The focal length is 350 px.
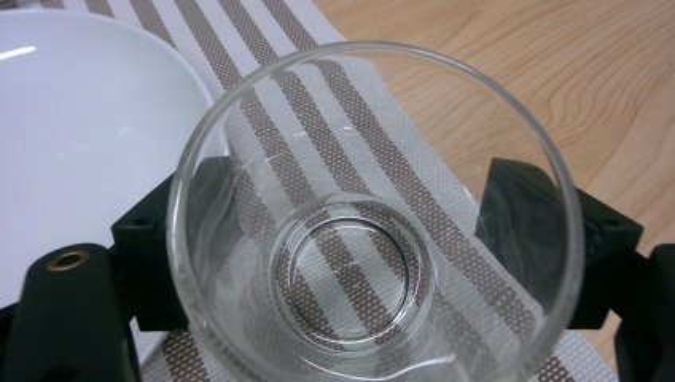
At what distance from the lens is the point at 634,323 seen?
0.220ft

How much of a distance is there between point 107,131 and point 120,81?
0.028 m

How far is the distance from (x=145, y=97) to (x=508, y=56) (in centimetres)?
19.5

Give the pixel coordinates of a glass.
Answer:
[370, 215]

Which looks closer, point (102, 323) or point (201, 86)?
point (102, 323)

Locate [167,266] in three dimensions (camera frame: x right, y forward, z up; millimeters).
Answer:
(-35, 72, -16)

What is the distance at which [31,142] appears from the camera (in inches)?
6.36

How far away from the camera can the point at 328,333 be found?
12.5 centimetres

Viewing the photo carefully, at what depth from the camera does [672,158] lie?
16.7 cm

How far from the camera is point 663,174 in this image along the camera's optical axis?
0.163 m

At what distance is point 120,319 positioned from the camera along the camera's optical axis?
5.5 cm

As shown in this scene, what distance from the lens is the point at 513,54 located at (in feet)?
0.637

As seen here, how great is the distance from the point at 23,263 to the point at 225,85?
117 millimetres

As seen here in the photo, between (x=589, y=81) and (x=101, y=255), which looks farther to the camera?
(x=589, y=81)

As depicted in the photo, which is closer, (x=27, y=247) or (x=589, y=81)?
(x=27, y=247)

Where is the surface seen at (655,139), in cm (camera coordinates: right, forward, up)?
(15.9, 17.2, 2.6)

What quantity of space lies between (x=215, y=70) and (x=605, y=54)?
219 mm

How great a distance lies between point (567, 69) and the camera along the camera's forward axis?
0.624 feet
